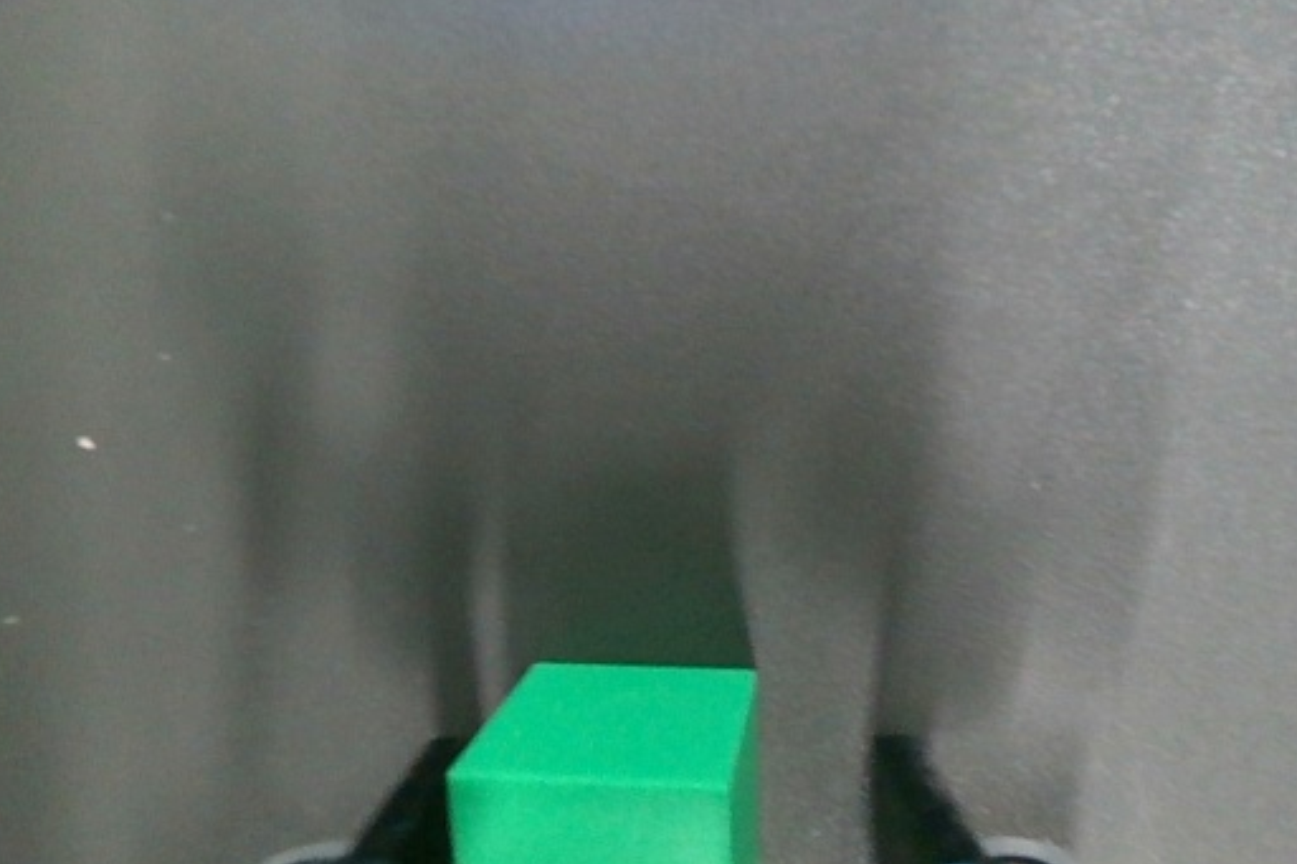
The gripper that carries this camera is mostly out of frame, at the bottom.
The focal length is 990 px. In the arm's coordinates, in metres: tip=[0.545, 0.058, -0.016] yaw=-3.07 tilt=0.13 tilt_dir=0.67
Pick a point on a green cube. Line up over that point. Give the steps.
Green cube: pixel (604, 796)
Spot straight below the gripper: (675, 823)
Offset right in the image ≈ -0.001 m
Offset up in the image ≈ 0.028 m
Image right, in the arm's axes = (cos(yaw), sin(yaw)) = (cos(-3.07), sin(-3.07)) = (-0.997, -0.072)
Image up, in the arm's axes = (-sin(yaw), cos(yaw)) = (0.072, -0.997)
Move = offset right × image right + offset up × image up = -0.001 × (-0.997, -0.072) + 0.028 × (0.072, -0.997) = (0.003, -0.028) m
New position = tip + move = (0.545, 0.058) + (0.003, -0.028) = (0.548, 0.030) m
Length of the move = √(0.003² + (-0.028)²) = 0.028 m
Lined up before moving (within 0.02 m)? 0.028 ≥ 0.02, so no
